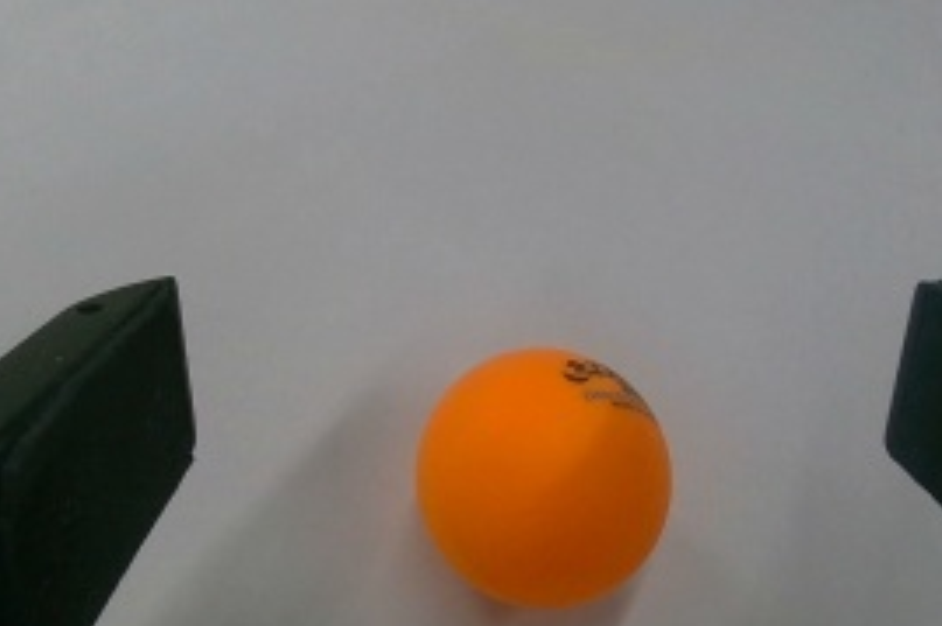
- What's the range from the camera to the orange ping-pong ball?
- The camera is 106 mm from the orange ping-pong ball.
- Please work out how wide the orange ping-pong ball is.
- Roughly 38 mm.
